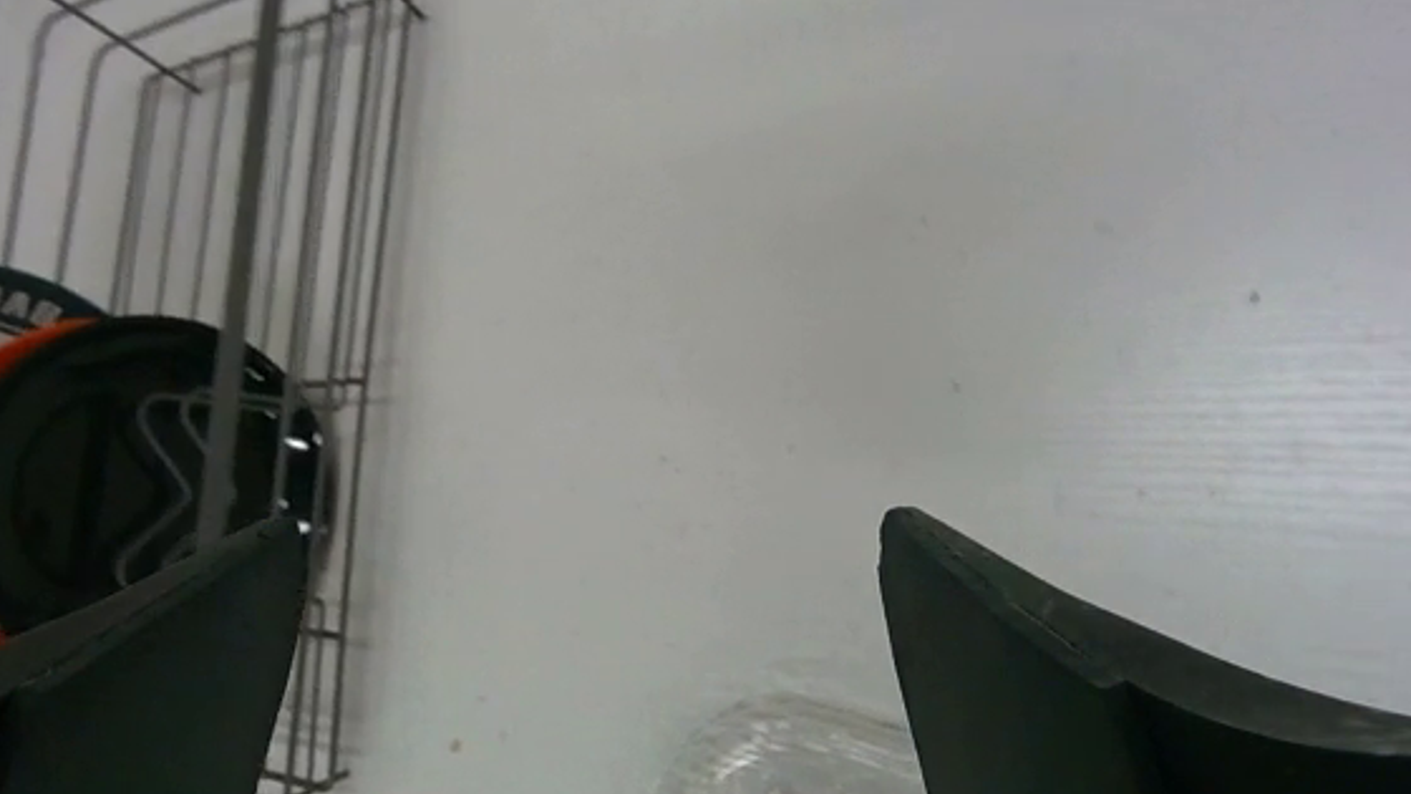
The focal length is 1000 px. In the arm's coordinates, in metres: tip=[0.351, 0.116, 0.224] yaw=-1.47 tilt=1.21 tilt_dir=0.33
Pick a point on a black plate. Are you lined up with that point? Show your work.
Black plate: pixel (79, 460)
Spot straight below the gripper: (942, 606)
Offset right in the picture ≈ -0.299 m
Offset up in the picture ≈ 0.065 m
Picture right, in the arm's axes = (cos(yaw), sin(yaw)) = (cos(-1.47), sin(-1.47)) = (0.101, -0.995)
Picture up, in the arm's axes = (-sin(yaw), cos(yaw)) = (0.995, 0.101)
Move = offset right · picture right + offset up · picture up = -0.299 · (0.101, -0.995) + 0.065 · (0.995, 0.101) = (0.034, 0.304) m
Goal = tip + move = (0.351, 0.116) + (0.034, 0.304) = (0.385, 0.420) m
Distance to move = √(0.034² + 0.304²) = 0.306 m
Lined up (within 0.02 m)? 0.306 ≥ 0.02, so no
